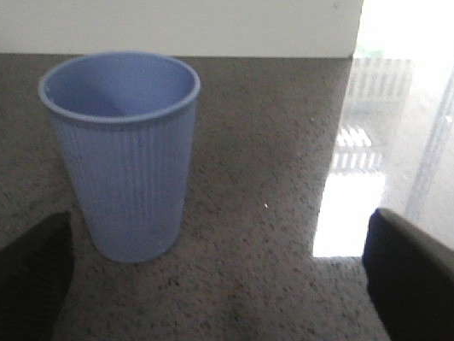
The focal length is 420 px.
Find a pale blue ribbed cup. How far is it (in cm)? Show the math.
Position in the image: (121, 106)
Opposite edges: (107, 53), (175, 240)
Apparent span = sqrt((175 - 107)^2 + (240 - 53)^2) = 199 px
Actual span: about 12.5 cm
Distance from the camera = focal length * actual span / apparent span = 420 * 12.5 / 199 = 26.4 cm
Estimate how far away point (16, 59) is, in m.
0.503
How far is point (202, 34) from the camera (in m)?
0.526
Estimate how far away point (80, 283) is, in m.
0.244
